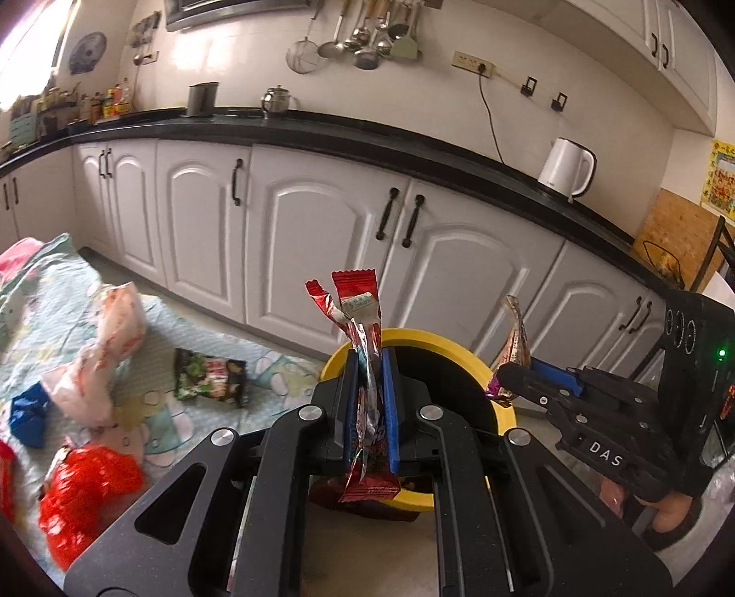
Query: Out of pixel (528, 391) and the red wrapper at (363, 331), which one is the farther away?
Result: Pixel (528, 391).
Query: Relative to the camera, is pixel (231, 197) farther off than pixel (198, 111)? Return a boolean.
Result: False
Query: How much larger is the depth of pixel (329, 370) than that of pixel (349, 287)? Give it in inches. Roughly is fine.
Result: Approximately 8 in.
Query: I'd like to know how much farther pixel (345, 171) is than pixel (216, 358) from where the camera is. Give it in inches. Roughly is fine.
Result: Approximately 14 in.
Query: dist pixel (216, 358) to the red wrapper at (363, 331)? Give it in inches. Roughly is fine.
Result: Approximately 7 in.
